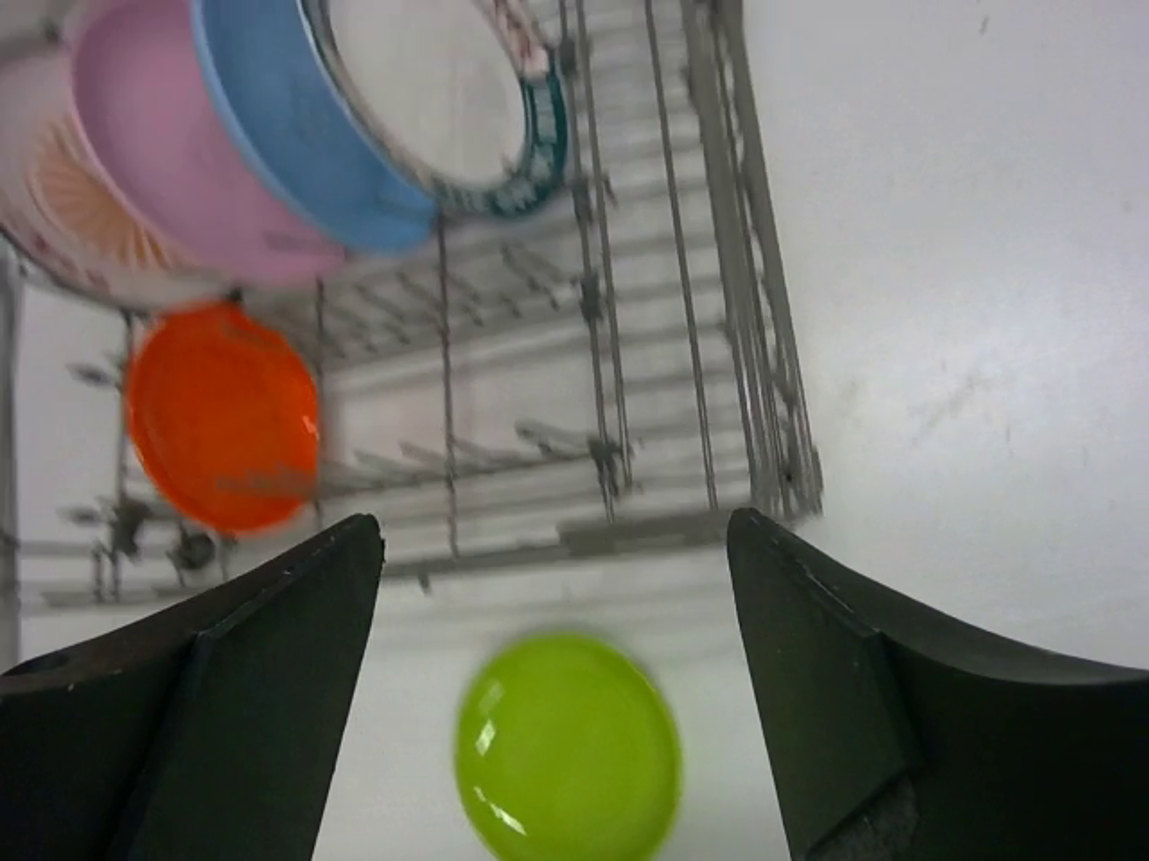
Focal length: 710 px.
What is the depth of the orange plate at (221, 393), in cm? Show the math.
True size ≈ 15.4 cm
Opposite edges: (221, 305), (221, 530)
Apparent size = 530 − 305 = 225 px
Distance from the camera = focal length × true size / apparent size = 710 × 15.4 / 225 = 48.6 cm
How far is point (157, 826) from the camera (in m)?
0.07
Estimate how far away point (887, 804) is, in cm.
7.4
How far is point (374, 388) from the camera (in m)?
0.54
